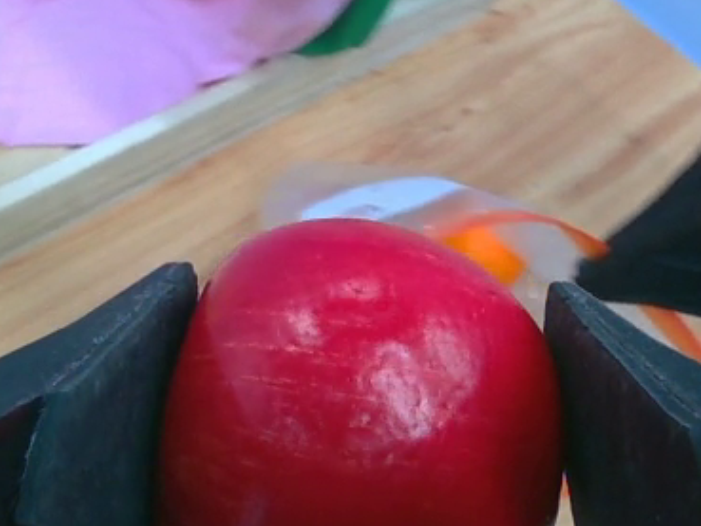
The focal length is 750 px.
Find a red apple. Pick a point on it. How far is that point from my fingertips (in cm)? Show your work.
Where the fingertips would meet: pixel (370, 291), depth ≈ 14.9 cm
Red apple: pixel (359, 477), depth ≈ 10.0 cm
Ahead = object depth - fingertip depth = 10.0 - 14.9 = -4.9 cm
Right of the fingertips ≈ -0.1 cm
Down from the fingertips ≈ 1.9 cm
Straight-line distance = √(ahead² + right² + down²) = √((-4.9)² + (-0.1)² + 1.9²) = 5.3 cm
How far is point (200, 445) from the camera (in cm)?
10.6
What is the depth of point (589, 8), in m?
0.760
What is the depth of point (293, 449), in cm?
10.1
